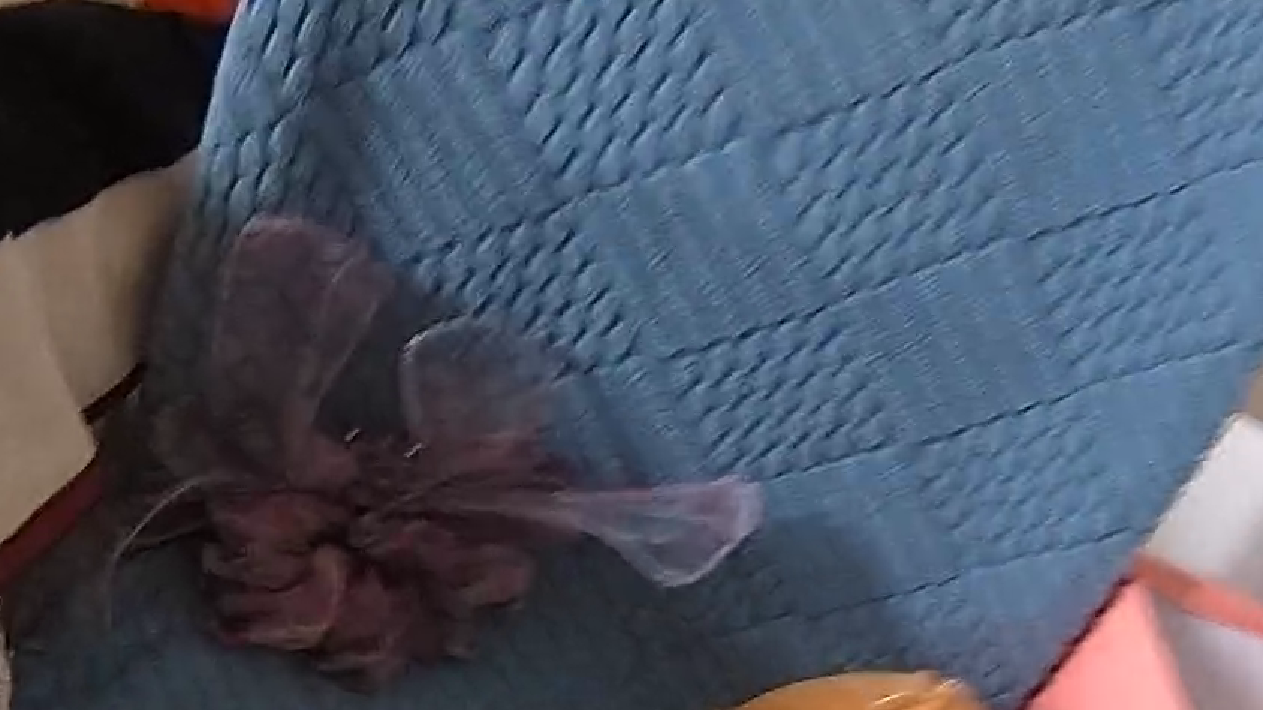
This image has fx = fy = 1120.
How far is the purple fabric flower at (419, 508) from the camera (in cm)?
38.1
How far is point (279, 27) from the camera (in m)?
0.296
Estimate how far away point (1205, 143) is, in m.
0.300
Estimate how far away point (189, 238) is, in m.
0.332
